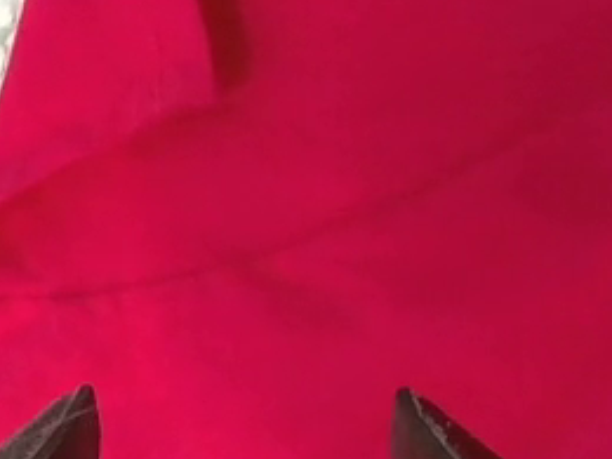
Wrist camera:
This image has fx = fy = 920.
- Need depth of the spot at pixel 577,408 from the camera.
- about 19.4 cm
- Judge whether the spot at pixel 24,205 lies more than 20 cm away from the camera. True or false?
- true
- How far are the spot at pixel 116,104 and the spot at pixel 283,366 from each other?
- about 7.5 cm
